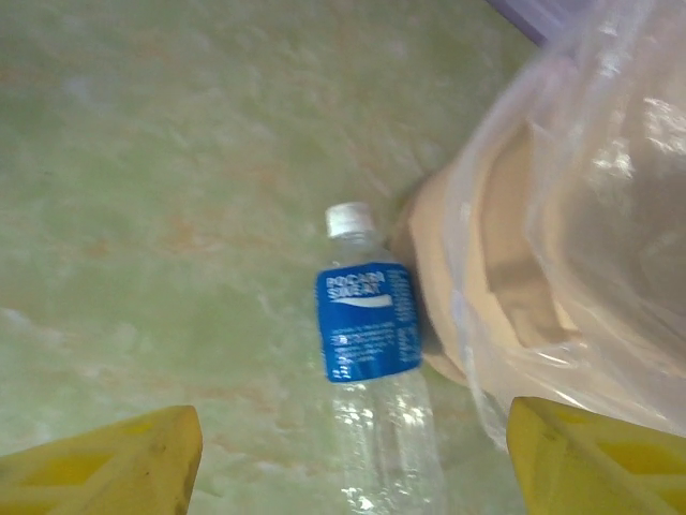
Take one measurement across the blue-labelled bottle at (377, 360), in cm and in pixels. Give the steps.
Real size ≈ 5.9 cm
Endpoints: (325, 367), (420, 355)
Size in pixels = √((420 − 325)² + (367 − 355)²) = 96 px
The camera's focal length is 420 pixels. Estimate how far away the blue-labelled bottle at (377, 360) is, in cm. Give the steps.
Distance from the camera = focal length × real size / size in pixels = 420 × 5.9 / 96 = 25.8 cm
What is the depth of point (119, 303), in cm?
25.9
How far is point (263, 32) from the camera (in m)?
0.321
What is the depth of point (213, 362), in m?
0.273
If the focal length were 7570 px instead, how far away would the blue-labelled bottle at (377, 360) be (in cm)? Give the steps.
Distance from the camera = focal length × real size / size in pixels = 7570 × 5.9 / 96 = 465.2 cm
